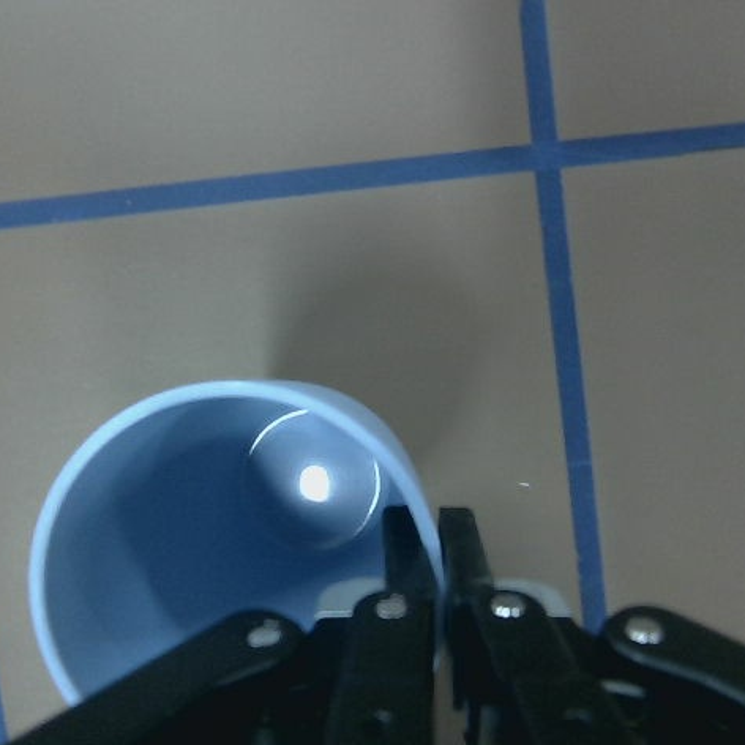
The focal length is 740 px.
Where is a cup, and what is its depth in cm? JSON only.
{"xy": [177, 535], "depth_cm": 20.6}
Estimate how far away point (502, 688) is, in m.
0.098
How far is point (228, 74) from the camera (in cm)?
27.2
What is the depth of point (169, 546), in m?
0.200
